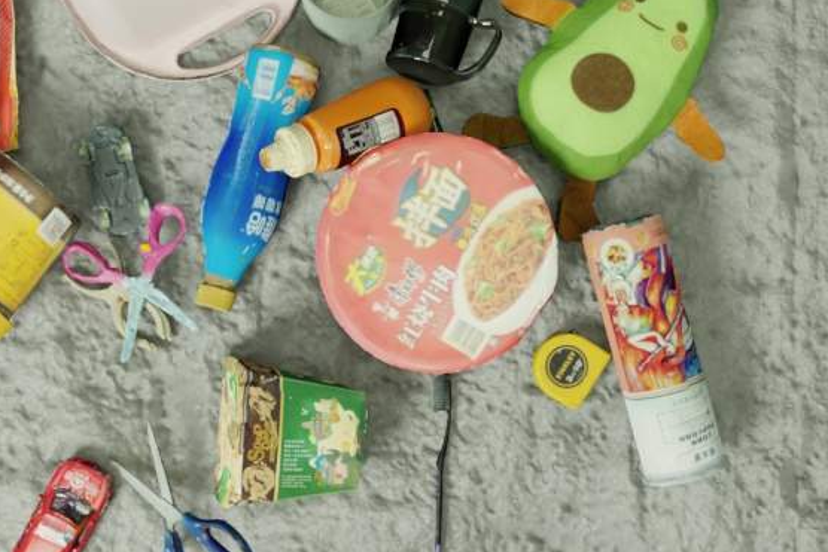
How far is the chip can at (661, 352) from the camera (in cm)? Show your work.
Opposite edges: (620, 222), (687, 482)
Actual size across the line of sight: about 21.9 cm
Size in pixels = sqrt((687 - 620)^2 + (482 - 222)^2) = 268 px
Focal length: about 1370 px
Depth = focal length * actual size / size in pixels = 1370 * 21.9 / 268 = 112.0 cm
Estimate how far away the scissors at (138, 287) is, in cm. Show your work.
Opposite edges: (65, 275), (186, 222)
Actual size across the line of sight: about 10.7 cm
Size in pixels = sqrt((186 - 65)^2 + (275 - 222)^2) = 132 px
Depth = focal length * actual size / size in pixels = 1370 * 10.7 / 132 = 111.1 cm
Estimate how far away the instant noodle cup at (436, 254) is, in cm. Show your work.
Opposite edges: (315, 254), (558, 254)
Actual size across the line of sight: about 19.8 cm
Size in pixels = 558 - 315 = 243 px
Depth = focal length * actual size / size in pixels = 1370 * 19.8 / 243 = 111.6 cm
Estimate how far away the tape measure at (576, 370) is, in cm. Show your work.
Opposite edges: (587, 338), (548, 396)
Actual size across the line of sight: about 5.9 cm
Size in pixels = sqrt((587 - 548)^2 + (396 - 338)^2) = 70 px
Depth = focal length * actual size / size in pixels = 1370 * 5.9 / 70 = 115.5 cm
